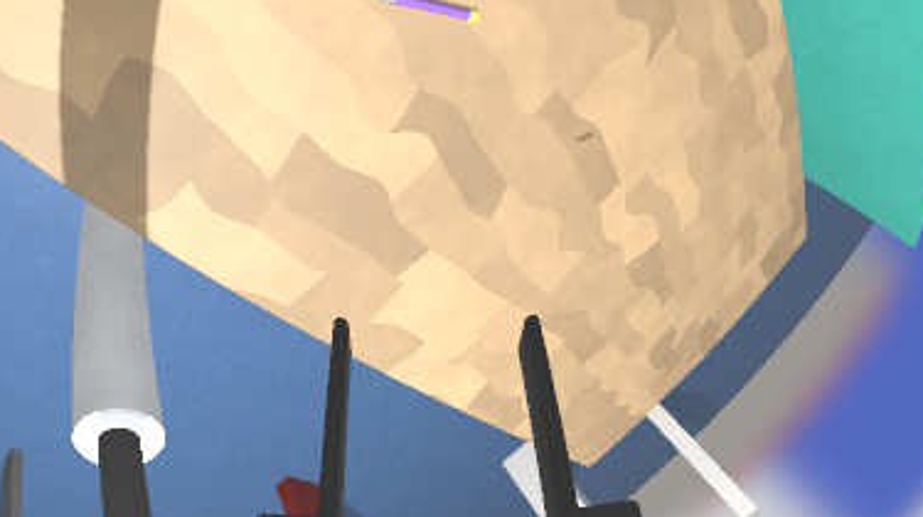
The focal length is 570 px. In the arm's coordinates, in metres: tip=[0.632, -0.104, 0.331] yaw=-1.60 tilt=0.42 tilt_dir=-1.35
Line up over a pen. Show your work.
Pen: at (429, 6)
Spot straight below the gripper: (247, 54)
Gap right in the picture ≈ 0.129 m
Gap up in the picture ≈ 0.020 m
Picture right, in the arm's axes = (cos(yaw), sin(yaw)) = (cos(-1.60), sin(-1.60)) = (-0.029, -1.000)
Picture up, in the arm's axes = (-sin(yaw), cos(yaw)) = (1.000, -0.029)
Move = gap right * picture right + gap up * picture up = 0.129 * (-0.029, -1.000) + 0.020 * (1.000, -0.029) = (0.016, -0.130) m
New position = tip + move = (0.632, -0.104) + (0.016, -0.130) = (0.648, -0.234) m
Length of the move = sqrt(0.016^2 + (-0.130)^2) = 0.131 m
Lined up before the move (within 0.02 m)? 0.131 >= 0.02, so no
